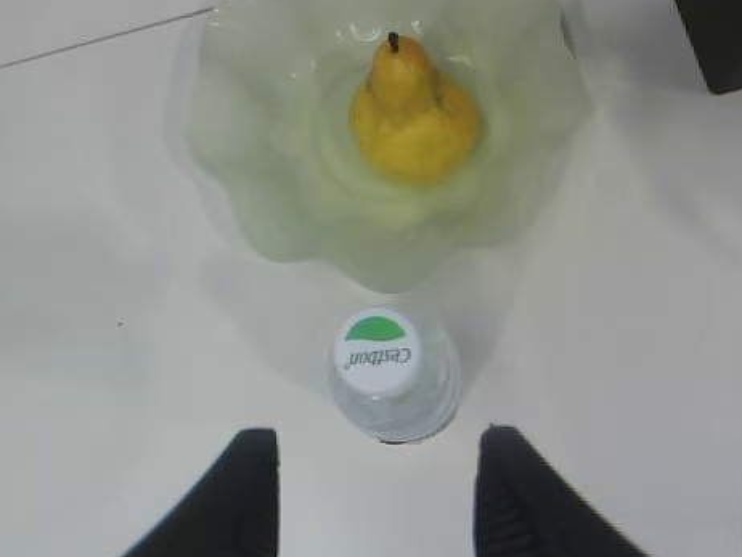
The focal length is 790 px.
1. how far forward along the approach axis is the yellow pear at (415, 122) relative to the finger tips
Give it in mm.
About 317 mm.
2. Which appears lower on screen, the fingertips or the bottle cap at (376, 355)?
In the image, the fingertips appear lower than the bottle cap at (376, 355).
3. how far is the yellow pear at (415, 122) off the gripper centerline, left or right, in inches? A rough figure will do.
It comes to 1 in right.
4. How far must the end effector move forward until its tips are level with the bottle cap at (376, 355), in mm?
Approx. 149 mm.
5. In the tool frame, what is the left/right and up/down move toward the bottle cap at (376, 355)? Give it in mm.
Shift 2 mm right and 53 mm down.
